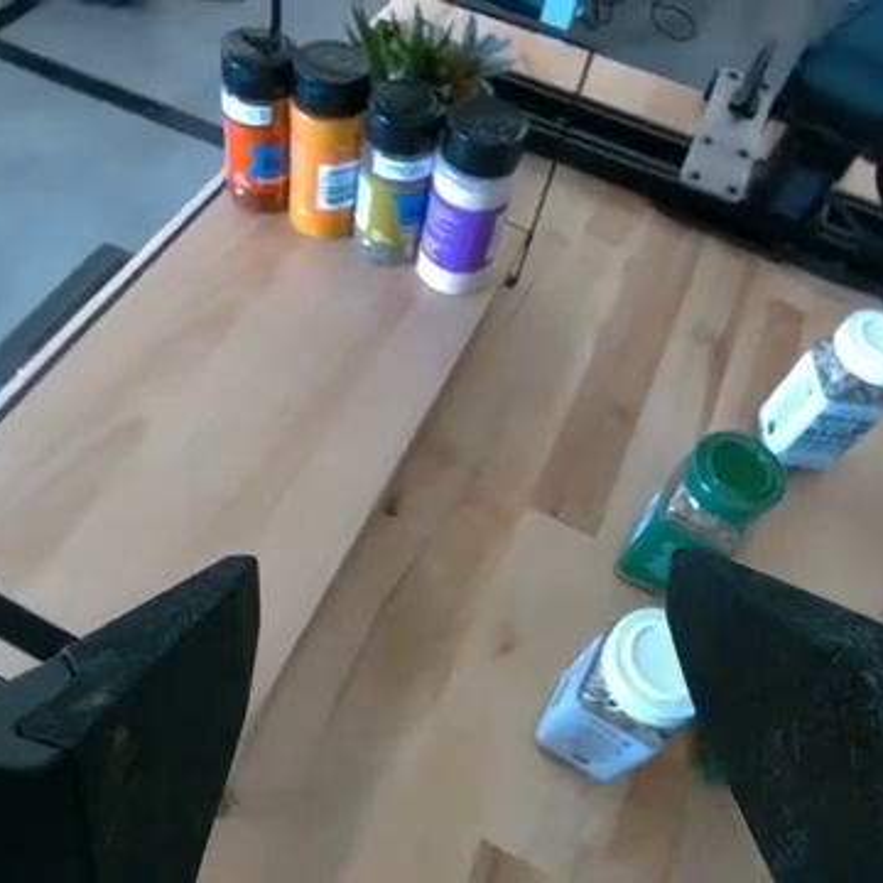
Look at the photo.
Estimate the dark-lidded jar at column 408, row 101's real width, not how big it looks in the image. (in centimetres) Just the number.
Answer: 4.1
How long does the dark-lidded jar at column 408, row 101 measure from end to end? (in centimetres) Just the number.
Answer: 10.7
Which of the two, the dark-lidded jar at column 408, row 101 or the small green plant at column 413, row 50, is further from the camera?
Answer: small green plant
